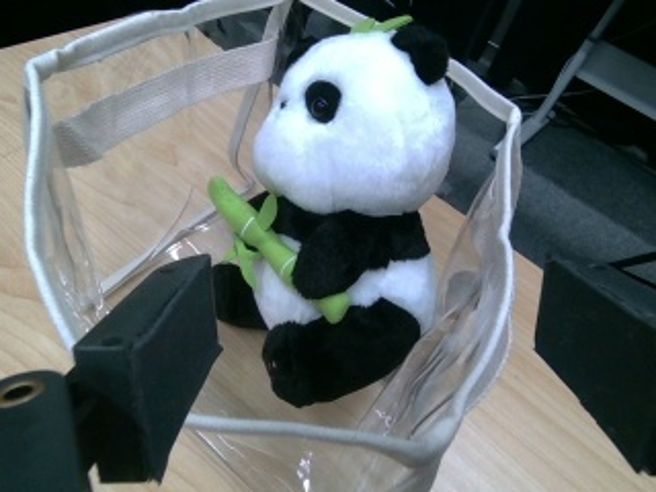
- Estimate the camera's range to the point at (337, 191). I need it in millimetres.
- 239mm
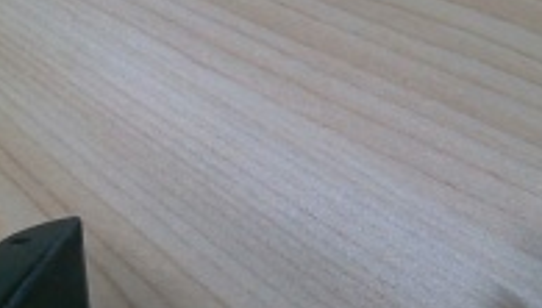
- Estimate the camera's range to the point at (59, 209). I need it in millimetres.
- 115mm
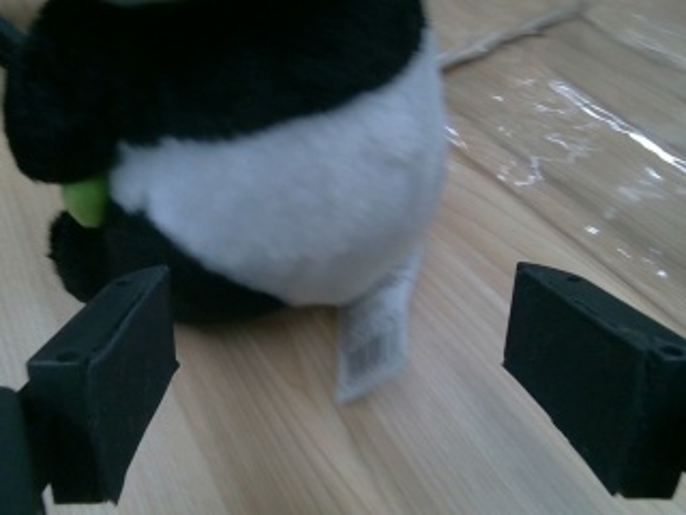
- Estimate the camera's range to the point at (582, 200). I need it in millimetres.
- 234mm
